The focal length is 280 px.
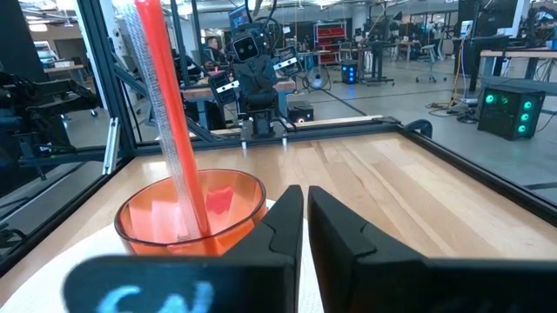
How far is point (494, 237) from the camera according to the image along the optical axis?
349 mm

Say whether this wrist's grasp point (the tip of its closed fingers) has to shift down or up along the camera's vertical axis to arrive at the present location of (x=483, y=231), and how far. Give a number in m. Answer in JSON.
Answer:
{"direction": "down", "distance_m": 0.081}

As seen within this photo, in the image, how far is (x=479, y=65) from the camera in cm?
356.8

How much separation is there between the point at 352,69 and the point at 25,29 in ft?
13.379

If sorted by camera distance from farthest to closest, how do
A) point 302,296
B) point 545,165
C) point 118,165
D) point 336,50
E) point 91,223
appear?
point 336,50 → point 545,165 → point 118,165 → point 91,223 → point 302,296

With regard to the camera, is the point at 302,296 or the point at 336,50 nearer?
the point at 302,296

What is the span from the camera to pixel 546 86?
105.90 inches

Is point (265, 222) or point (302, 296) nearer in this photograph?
point (265, 222)

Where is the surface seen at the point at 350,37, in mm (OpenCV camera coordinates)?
(1160, -1887, 4487)

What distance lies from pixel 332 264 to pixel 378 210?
381 mm

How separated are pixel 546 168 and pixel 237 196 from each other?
2870 millimetres

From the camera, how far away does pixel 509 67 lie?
3287 millimetres

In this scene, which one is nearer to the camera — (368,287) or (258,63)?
(368,287)

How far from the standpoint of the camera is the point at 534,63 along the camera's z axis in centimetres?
299.7

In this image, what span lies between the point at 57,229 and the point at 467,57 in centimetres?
441.5

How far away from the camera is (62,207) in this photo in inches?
19.14

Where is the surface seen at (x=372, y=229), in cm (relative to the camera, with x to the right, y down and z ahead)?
(2.4, 1.9, 7.0)

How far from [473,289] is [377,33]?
5127 millimetres

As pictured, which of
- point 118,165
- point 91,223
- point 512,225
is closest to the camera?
point 512,225

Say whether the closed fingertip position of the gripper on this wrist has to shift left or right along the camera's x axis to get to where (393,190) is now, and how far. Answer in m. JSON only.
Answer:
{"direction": "right", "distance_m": 0.187}

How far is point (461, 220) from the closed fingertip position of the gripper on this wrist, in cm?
37.8

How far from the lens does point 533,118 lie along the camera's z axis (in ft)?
8.879

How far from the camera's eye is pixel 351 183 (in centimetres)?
51.8

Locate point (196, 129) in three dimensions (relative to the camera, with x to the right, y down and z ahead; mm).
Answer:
(-216, -70, 745)

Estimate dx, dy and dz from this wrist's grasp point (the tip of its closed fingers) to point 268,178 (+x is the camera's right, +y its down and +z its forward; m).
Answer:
(-0.029, 0.028, 0.452)

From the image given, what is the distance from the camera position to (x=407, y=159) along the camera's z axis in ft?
1.943

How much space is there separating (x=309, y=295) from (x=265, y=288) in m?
0.289
